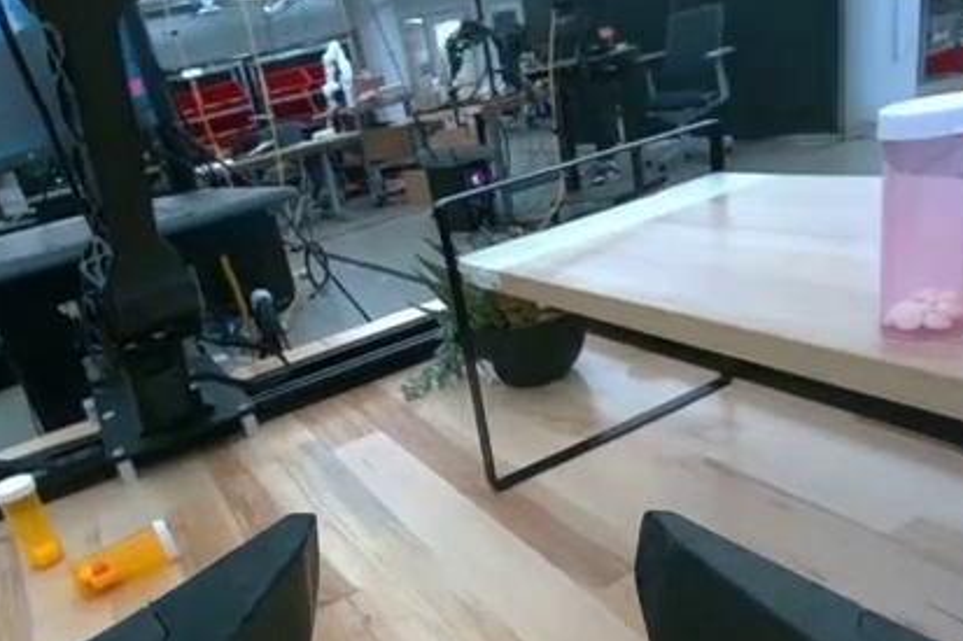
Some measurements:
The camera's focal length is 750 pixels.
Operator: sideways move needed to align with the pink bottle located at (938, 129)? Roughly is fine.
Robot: 0.12 m right.
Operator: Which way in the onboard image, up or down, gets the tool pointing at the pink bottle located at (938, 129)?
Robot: Up.
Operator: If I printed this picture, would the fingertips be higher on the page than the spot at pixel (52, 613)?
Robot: Yes.
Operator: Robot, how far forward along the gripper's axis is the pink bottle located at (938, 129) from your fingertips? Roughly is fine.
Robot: 0.11 m.
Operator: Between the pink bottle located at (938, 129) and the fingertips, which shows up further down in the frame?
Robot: The fingertips.
